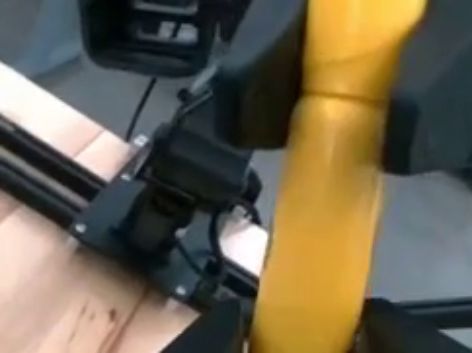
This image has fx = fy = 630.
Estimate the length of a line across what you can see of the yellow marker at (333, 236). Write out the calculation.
Actual span ≈ 1.5 cm
Edge pixels: (273, 224), (370, 244)
Span in the image = √((370 − 273)² + (244 − 224)²) = 99 px
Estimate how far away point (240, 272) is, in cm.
64.7
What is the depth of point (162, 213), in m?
0.568
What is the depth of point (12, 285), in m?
0.513
